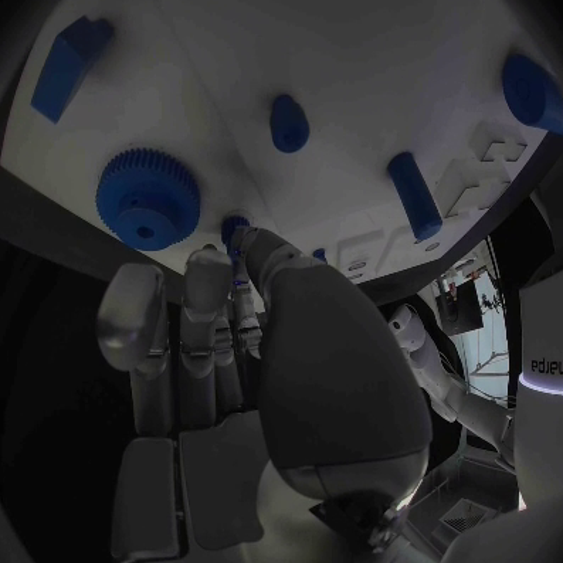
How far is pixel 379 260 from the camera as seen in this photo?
246 mm

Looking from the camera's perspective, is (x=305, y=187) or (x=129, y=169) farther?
(x=305, y=187)

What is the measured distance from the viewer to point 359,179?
0.324ft

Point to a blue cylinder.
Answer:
(535, 90)

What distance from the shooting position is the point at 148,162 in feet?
0.22

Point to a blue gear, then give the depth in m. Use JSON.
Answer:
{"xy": [149, 197], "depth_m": 0.075}

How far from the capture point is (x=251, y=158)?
0.08 metres

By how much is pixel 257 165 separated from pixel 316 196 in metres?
0.04

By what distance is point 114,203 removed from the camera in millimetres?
71

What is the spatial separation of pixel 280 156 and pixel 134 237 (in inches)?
3.39

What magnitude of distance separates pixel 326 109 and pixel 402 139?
45 mm

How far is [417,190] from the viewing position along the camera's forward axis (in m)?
0.08

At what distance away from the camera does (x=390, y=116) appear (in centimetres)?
6.6

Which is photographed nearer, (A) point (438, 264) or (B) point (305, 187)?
(B) point (305, 187)

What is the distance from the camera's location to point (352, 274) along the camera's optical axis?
0.867ft

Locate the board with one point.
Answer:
(366, 41)

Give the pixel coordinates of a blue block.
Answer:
(68,63)

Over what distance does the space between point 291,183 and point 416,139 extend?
0.236 feet

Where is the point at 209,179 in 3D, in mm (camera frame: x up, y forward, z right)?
(47, 98, -41)

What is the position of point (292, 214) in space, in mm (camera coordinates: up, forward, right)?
(34, 119, 7)

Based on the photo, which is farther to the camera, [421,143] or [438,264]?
[438,264]
